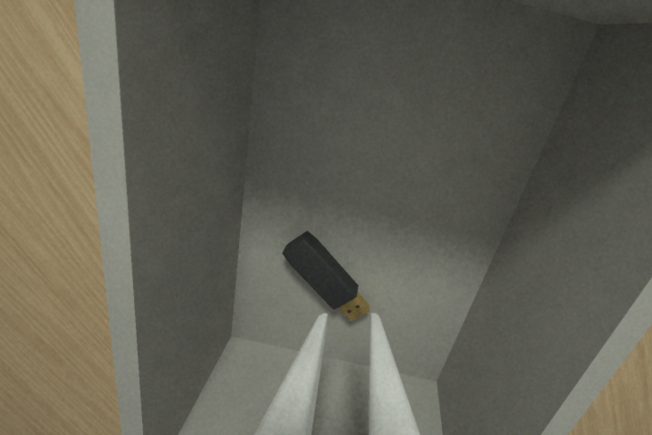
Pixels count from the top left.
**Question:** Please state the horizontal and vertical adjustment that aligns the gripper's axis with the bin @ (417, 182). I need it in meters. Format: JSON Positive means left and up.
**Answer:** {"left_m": -0.028, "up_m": 0.034}

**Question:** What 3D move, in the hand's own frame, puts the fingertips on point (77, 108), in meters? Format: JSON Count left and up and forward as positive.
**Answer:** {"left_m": 0.119, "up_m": 0.063, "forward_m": 0.058}

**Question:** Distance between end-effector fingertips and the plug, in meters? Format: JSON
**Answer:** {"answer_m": 0.044}

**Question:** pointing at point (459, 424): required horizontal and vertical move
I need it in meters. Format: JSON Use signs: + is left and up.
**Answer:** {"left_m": -0.048, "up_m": -0.068}

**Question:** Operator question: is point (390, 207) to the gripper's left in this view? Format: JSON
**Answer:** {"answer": false}

